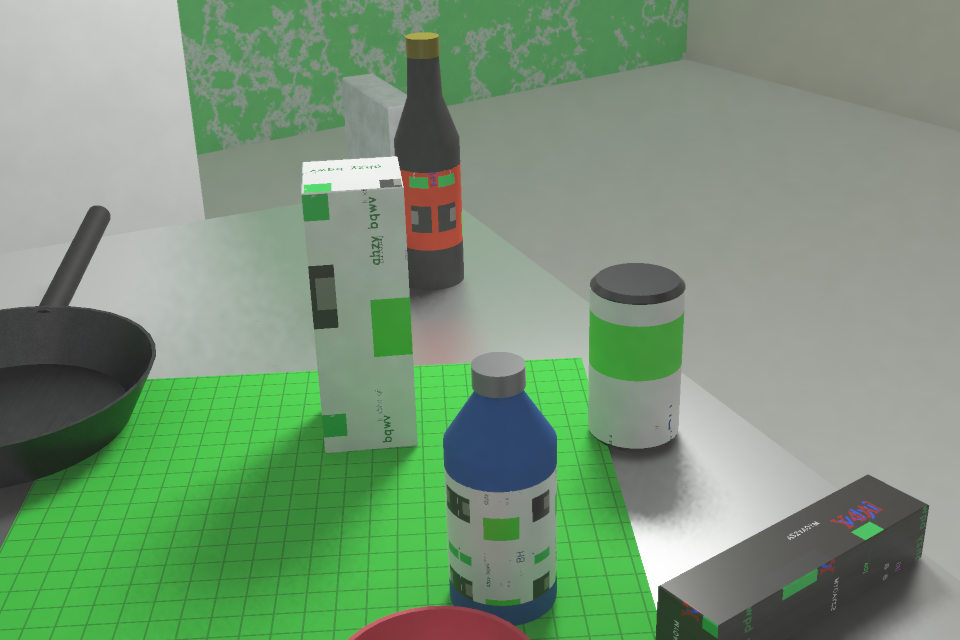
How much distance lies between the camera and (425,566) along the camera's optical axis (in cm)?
75.7

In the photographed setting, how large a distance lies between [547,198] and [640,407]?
8.908 feet

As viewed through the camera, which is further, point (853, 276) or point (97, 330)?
point (853, 276)

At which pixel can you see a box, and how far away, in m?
(796, 567), 0.683 m

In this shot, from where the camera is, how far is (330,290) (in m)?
0.829

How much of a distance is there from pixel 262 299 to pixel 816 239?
2.331 metres

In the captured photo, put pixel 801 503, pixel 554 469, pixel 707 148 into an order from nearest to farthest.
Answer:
1. pixel 554 469
2. pixel 801 503
3. pixel 707 148

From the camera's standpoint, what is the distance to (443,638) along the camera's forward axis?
67.0cm

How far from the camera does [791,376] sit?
2508 mm

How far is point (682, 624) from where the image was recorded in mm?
663

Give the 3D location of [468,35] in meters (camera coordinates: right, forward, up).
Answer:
(-0.042, 4.429, 1.032)

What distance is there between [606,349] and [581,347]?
0.600ft

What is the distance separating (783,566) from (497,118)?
3730 millimetres

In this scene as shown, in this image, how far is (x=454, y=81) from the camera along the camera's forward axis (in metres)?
4.464

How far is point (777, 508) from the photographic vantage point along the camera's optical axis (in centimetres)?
80.5

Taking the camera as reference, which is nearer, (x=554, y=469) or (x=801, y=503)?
(x=554, y=469)

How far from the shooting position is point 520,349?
102.8 centimetres

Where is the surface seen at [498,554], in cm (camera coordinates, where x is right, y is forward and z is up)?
(1.0, 68.2, -13.1)
